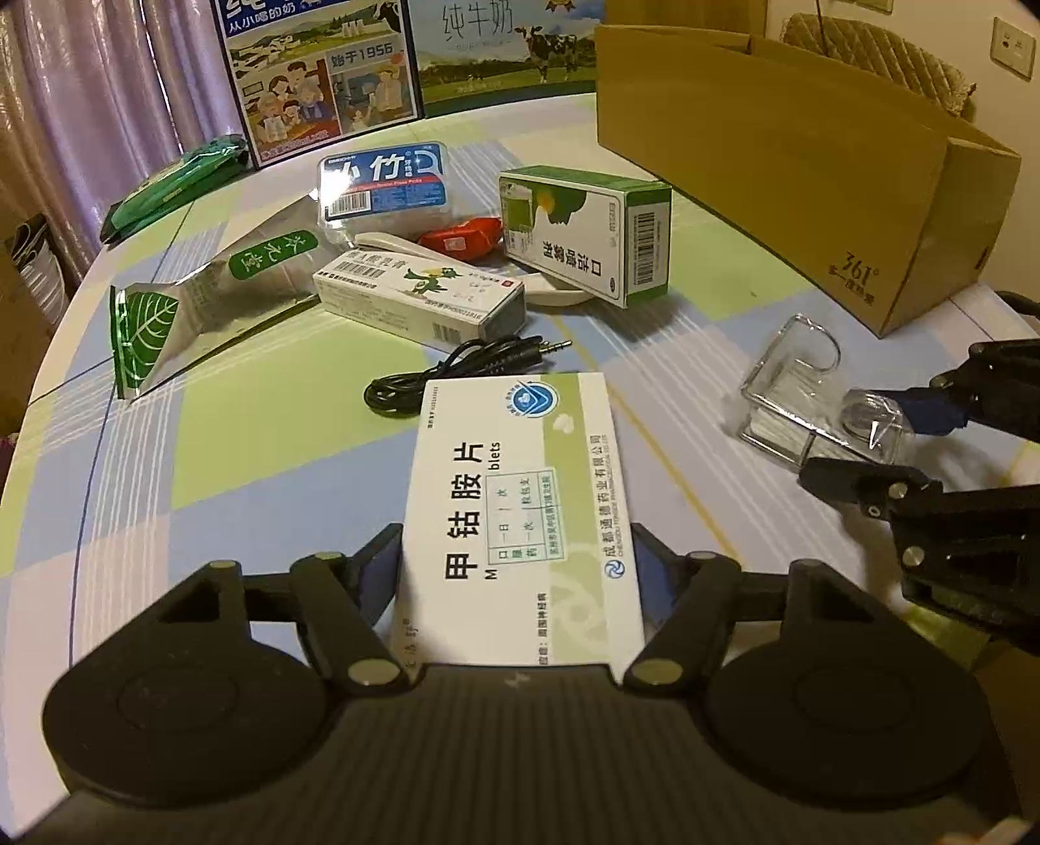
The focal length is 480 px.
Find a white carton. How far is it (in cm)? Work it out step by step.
Pixel: (518, 570)
Endpoints: (405, 522), (629, 526)
Size in pixels = sqrt((629 - 405)^2 + (526 - 522)^2) = 224 px
Real size ≈ 6.8 cm
Distance = focal length * real size / size in pixels = 480 * 6.8 / 224 = 14.6 cm
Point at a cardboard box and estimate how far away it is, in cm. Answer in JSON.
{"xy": [875, 192], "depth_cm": 18.4}
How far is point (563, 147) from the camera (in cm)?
42.6
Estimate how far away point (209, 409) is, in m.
0.23
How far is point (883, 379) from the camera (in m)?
0.20
